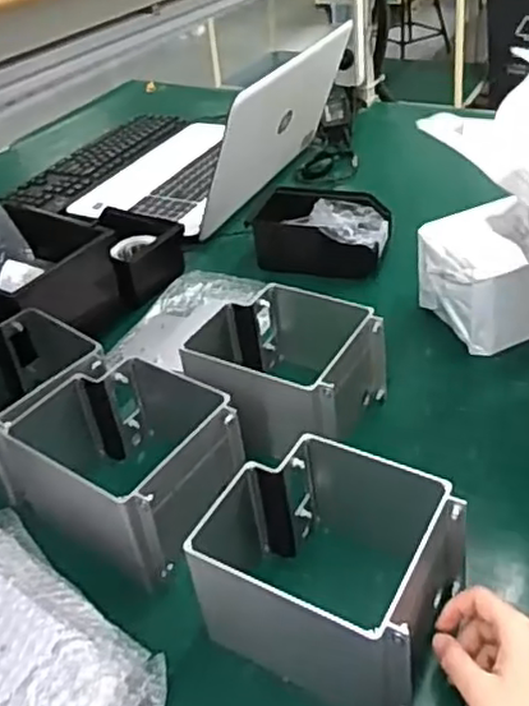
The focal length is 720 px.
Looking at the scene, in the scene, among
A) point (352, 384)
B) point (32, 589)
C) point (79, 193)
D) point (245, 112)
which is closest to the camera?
point (32, 589)

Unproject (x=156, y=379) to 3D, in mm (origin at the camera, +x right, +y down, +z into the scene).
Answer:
(-108, 24, 755)

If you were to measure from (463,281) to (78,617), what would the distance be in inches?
18.01

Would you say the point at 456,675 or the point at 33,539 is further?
the point at 33,539

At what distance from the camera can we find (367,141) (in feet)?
4.071

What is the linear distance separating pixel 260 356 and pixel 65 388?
0.199 metres

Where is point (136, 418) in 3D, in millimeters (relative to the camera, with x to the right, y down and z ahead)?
(-120, 58, 713)

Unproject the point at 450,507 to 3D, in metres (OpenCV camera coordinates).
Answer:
(0.130, 0.105, 0.517)

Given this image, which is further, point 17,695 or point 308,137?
point 308,137

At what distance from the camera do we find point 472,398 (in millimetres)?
740

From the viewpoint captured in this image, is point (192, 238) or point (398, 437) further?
point (192, 238)

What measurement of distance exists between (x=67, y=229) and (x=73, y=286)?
8.9 cm

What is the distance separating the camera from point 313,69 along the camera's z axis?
1.030 meters

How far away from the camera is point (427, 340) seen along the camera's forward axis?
80.6cm

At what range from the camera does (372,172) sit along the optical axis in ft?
3.736

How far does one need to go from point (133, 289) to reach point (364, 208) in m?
0.315

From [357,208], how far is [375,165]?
27.2 cm

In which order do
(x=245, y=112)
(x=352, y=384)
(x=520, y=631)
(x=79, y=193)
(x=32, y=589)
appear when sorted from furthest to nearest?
(x=79, y=193), (x=245, y=112), (x=352, y=384), (x=32, y=589), (x=520, y=631)

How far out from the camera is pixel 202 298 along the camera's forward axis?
0.907 meters

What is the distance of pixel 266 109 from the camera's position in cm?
93.7

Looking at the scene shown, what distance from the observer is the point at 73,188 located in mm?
1164

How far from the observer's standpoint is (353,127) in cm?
129.2

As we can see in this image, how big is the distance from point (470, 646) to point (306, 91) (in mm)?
799
